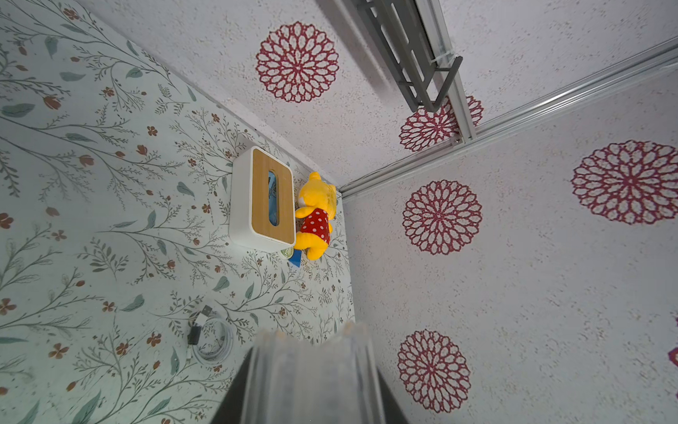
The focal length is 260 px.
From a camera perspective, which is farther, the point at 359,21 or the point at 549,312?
the point at 549,312

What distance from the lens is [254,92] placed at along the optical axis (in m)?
0.559

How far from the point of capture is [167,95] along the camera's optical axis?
42.0 cm

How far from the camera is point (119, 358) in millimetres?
275

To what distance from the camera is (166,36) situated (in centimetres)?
42.8

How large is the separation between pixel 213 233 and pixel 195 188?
0.254 feet

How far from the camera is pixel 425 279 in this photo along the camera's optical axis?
0.764m

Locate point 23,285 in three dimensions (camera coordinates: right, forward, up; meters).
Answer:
(-0.312, 0.226, -0.069)

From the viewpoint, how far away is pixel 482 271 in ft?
2.286

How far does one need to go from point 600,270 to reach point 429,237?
1.114ft

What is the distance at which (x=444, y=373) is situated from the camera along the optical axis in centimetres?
68.0

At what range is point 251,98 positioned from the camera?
22.45 inches

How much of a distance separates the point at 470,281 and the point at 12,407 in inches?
31.52

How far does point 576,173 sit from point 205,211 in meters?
0.803

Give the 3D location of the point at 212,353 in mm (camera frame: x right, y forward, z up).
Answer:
(-188, 366, -195)

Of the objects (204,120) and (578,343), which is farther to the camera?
(578,343)

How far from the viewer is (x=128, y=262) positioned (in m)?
0.307

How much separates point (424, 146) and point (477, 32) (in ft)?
1.047

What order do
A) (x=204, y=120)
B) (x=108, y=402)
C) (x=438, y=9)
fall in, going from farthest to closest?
(x=204, y=120) → (x=438, y=9) → (x=108, y=402)

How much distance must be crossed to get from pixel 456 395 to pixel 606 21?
787 mm

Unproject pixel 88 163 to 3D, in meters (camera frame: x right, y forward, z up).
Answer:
(-0.317, 0.298, 0.058)

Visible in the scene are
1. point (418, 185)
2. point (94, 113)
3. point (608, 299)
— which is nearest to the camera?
point (94, 113)

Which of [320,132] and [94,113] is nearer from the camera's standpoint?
[94,113]
